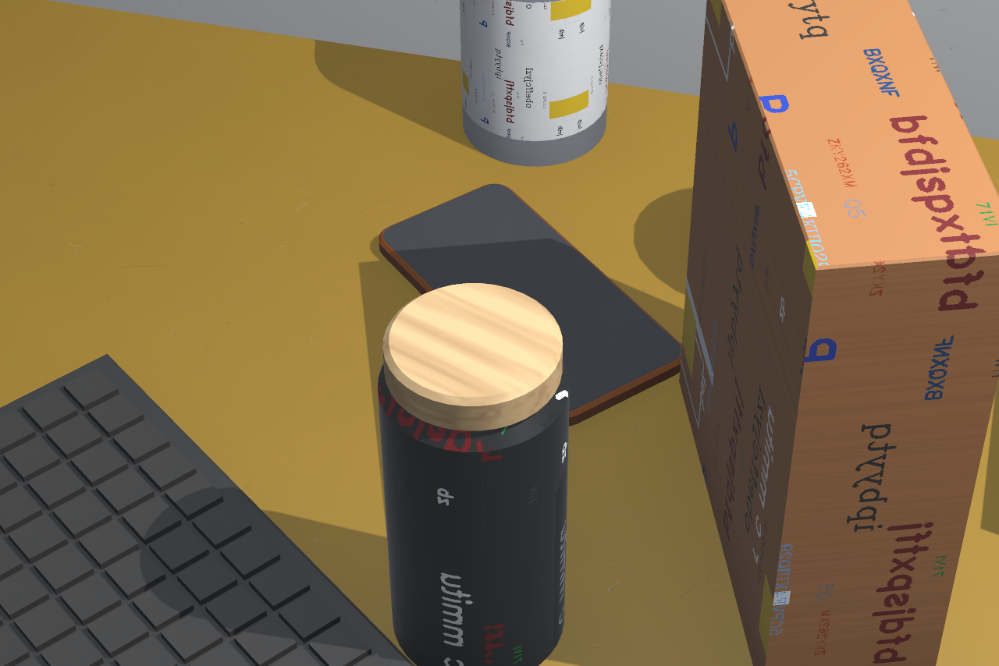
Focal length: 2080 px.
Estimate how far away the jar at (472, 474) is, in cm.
69.0
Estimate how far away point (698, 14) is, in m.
1.375
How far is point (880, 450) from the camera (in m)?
0.660
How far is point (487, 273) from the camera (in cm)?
90.0
